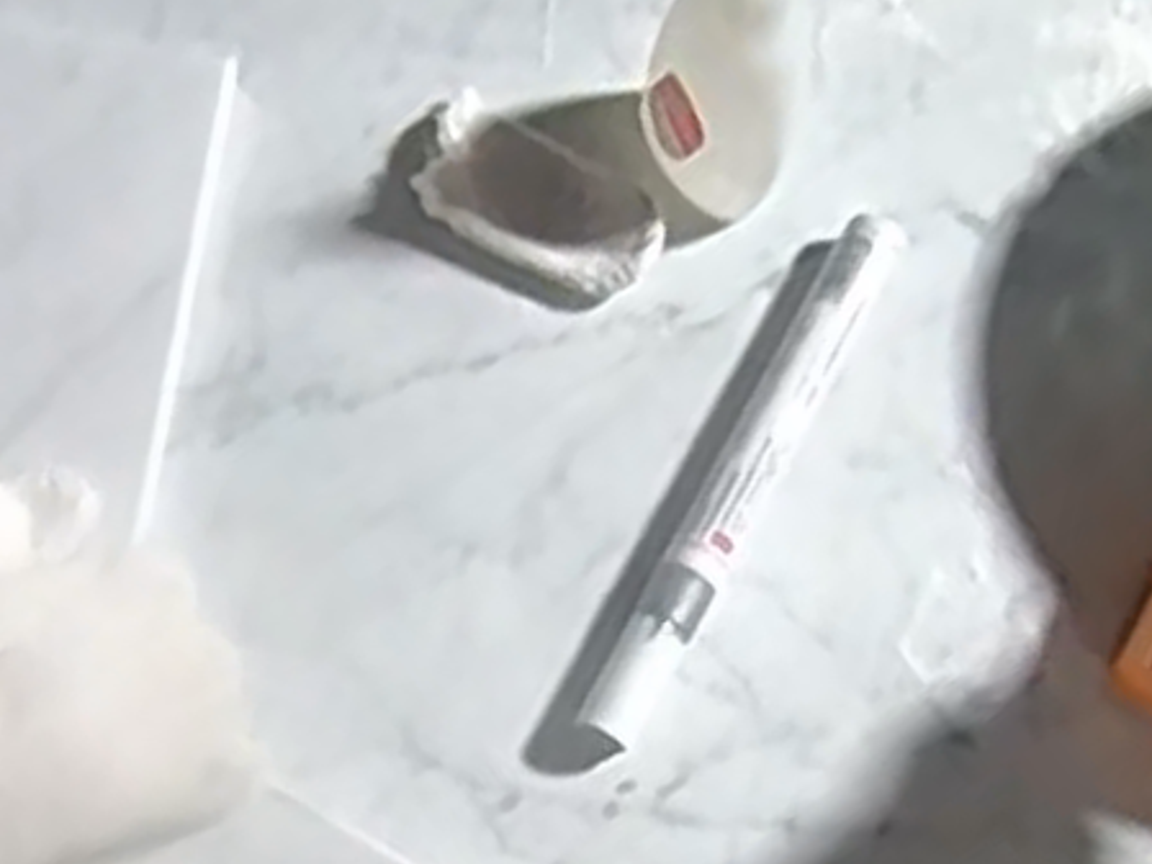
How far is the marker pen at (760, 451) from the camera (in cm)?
43.6
